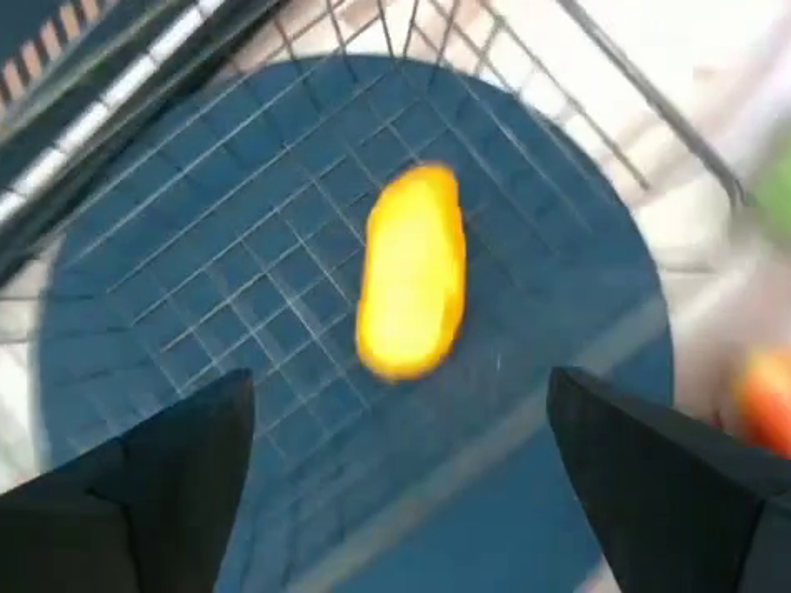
**Question:** Does the yellow fruit appear on the left or right relative to the tool tip?
**Answer:** right

**Question:** I need the approach-axis distance from the fingertips to the yellow fruit. I need it in mm. No need to be exact. Digits only.
**Answer:** 172

